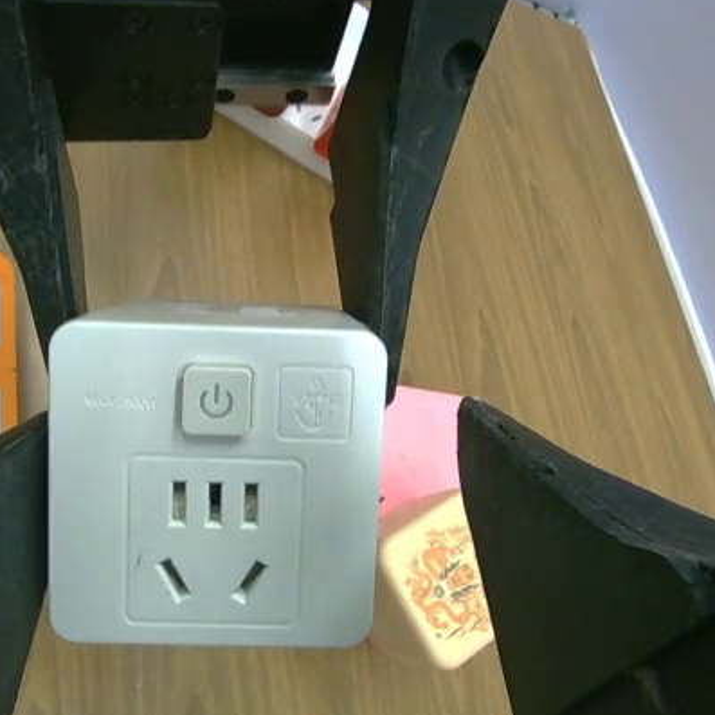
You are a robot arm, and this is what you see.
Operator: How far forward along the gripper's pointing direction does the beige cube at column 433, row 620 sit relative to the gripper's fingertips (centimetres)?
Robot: 0.8 centimetres
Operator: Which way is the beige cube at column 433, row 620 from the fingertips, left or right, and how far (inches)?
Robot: Right by 2.4 inches
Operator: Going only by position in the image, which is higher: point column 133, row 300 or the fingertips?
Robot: Point column 133, row 300
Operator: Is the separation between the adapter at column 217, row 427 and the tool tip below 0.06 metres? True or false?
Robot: True
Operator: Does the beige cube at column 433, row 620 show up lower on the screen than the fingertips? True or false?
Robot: True
